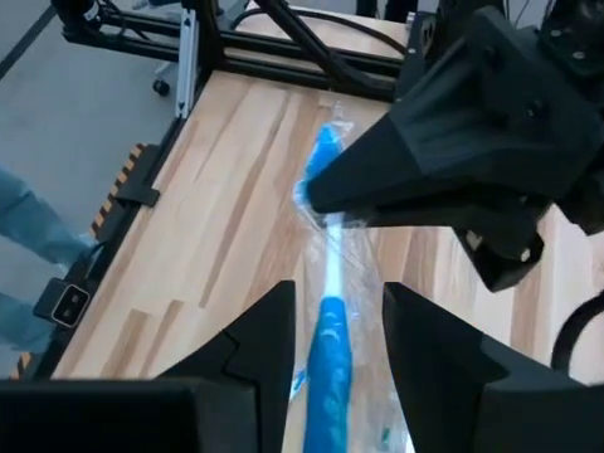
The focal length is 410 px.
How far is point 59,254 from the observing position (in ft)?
3.741

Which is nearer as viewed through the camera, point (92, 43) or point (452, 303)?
point (452, 303)

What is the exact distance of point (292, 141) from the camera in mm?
603

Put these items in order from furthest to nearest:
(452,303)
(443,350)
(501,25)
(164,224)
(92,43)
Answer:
(92,43)
(164,224)
(452,303)
(501,25)
(443,350)

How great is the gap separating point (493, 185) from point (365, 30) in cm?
63.5

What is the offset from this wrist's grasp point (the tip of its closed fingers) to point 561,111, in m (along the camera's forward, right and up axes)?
(0.005, 0.063, 0.051)

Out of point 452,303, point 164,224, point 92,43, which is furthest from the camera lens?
point 92,43

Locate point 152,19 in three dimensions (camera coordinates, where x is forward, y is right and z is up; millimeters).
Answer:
(700, -257, 357)

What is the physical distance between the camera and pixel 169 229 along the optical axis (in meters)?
0.543

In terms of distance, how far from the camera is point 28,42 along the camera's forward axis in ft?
6.319

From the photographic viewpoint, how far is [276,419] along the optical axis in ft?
0.249

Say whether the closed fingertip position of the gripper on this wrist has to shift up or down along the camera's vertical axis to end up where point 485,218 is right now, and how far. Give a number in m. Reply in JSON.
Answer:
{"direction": "up", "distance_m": 0.022}

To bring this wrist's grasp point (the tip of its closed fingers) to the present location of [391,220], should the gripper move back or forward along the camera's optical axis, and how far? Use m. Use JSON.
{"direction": "forward", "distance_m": 0.037}

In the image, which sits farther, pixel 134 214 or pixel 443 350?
pixel 134 214

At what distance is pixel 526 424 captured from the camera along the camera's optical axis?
1.86 inches

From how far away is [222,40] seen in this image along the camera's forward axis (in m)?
0.657

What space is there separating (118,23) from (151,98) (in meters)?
1.092

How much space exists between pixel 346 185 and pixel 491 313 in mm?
420

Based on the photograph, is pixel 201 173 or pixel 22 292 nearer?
pixel 201 173

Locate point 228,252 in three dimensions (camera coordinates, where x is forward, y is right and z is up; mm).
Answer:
(526, -95, -33)

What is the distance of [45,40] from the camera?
1.928 metres

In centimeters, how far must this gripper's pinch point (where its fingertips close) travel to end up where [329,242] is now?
2.5

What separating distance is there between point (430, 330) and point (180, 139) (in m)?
0.593

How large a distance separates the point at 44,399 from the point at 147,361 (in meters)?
0.482

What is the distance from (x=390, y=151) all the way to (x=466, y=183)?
2.6 cm

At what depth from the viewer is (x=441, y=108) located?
0.137 meters

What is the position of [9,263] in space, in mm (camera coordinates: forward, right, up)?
(1417, -1027, -130)
